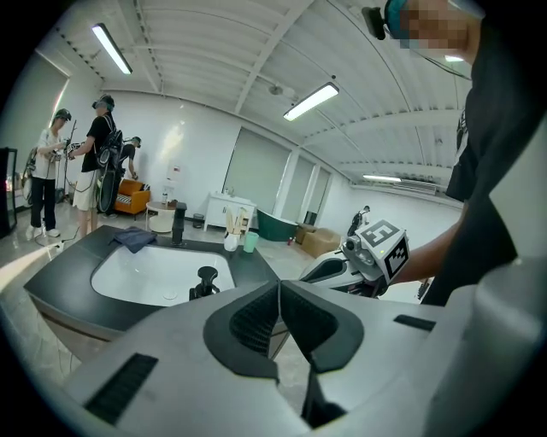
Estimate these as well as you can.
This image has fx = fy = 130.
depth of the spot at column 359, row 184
I'd estimate 427 centimetres.

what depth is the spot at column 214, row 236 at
233 centimetres or so.

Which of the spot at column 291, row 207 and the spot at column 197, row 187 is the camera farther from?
The spot at column 291, row 207, it's more distant.

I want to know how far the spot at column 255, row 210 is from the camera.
The spot at column 255, row 210 sits about 337 centimetres away.

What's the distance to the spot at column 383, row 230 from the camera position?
The camera is 18 centimetres from the spot at column 383, row 230.

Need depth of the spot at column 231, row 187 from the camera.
That's 304 centimetres.

